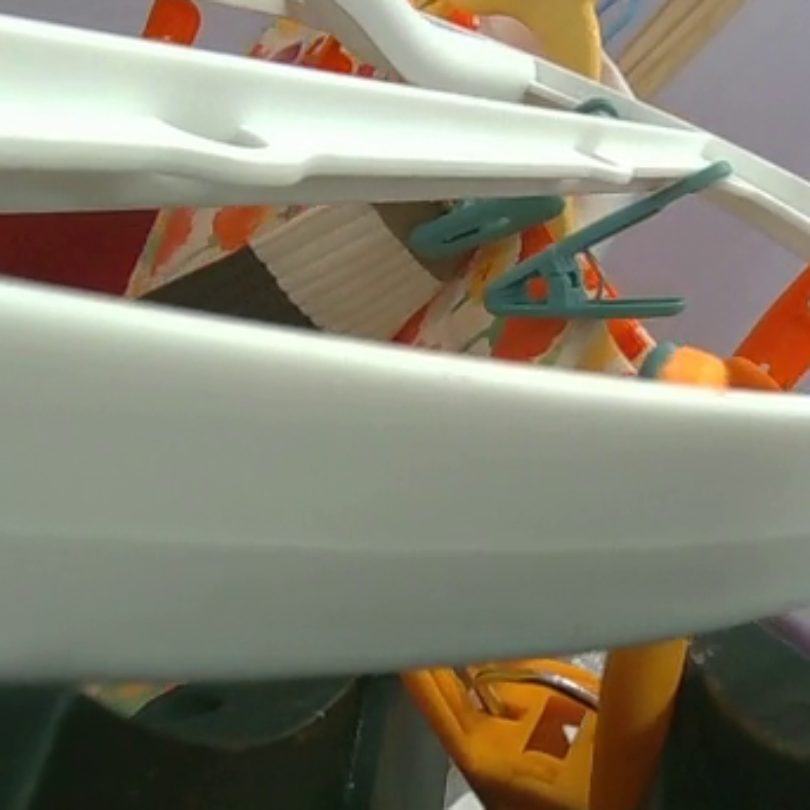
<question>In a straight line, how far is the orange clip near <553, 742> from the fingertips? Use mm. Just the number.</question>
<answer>51</answer>
